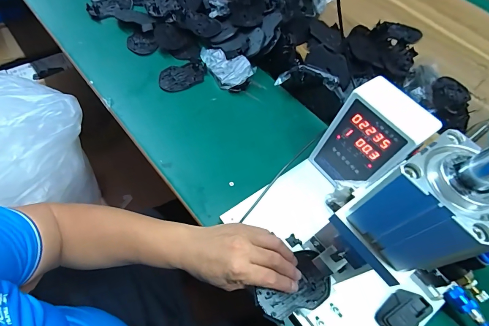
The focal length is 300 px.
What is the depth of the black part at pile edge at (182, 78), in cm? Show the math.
Edge pixels: (158, 82), (206, 71)
Real size ≈ 11.0 cm
Size in pixels = √((206 - 158)² + (82 - 71)²) = 49 px
Depth = focal length × real size / size in pixels = 300 × 11.0 / 49 = 67.3 cm
